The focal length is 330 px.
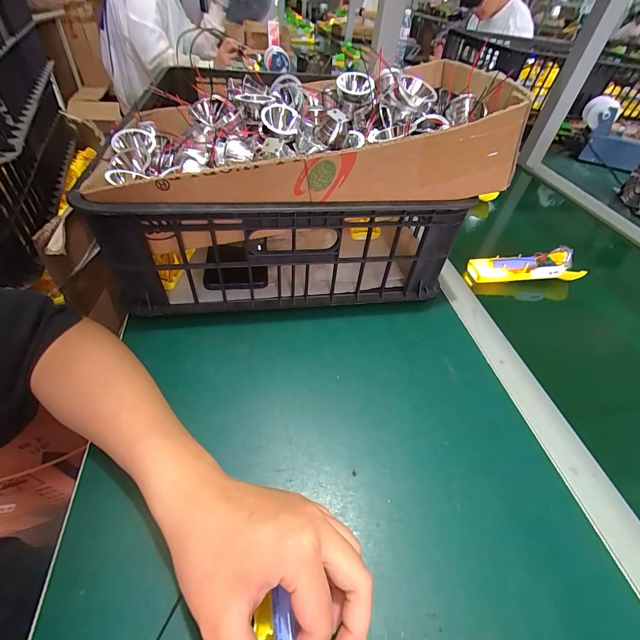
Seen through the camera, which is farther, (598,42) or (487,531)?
(598,42)

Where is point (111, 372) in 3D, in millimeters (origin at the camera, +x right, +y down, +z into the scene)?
(-167, 42, 264)

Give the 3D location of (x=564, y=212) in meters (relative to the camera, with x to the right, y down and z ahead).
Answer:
(0.748, -0.328, 1.009)

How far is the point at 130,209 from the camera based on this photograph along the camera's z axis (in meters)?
0.29

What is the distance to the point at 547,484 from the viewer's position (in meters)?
0.29

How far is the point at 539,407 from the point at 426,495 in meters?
0.16

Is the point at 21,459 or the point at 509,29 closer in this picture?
the point at 21,459

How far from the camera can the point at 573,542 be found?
258mm

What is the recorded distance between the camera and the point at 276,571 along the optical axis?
0.557 ft

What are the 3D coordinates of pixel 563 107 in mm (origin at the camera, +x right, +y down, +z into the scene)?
(515, -449, 700)

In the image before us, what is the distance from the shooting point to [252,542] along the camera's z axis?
0.18 meters

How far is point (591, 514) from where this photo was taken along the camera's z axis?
0.27 metres

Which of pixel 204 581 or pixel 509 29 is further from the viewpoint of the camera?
pixel 509 29

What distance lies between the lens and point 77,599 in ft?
0.70

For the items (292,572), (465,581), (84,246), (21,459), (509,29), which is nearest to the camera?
(292,572)

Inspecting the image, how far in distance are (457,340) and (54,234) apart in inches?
20.11

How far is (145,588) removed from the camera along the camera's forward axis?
0.22 m

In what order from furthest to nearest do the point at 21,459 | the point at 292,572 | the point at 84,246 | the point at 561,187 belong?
the point at 561,187 → the point at 21,459 → the point at 84,246 → the point at 292,572

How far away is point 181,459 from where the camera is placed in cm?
21.8

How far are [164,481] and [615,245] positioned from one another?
0.94 metres

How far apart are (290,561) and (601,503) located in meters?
0.28

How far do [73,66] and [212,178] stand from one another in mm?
2663

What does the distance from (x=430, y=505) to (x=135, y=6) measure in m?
1.44
